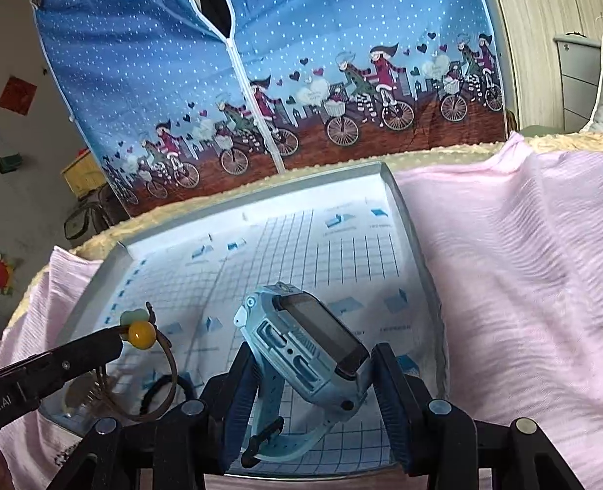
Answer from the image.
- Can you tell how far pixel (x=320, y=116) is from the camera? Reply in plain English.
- Pixel (x=320, y=116) is at a depth of 0.829 metres.
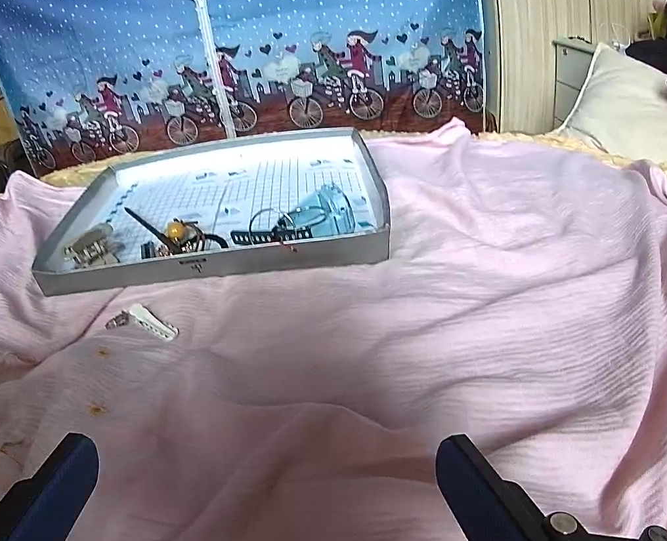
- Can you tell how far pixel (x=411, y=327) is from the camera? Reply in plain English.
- Pixel (x=411, y=327) is at a depth of 0.262 metres.
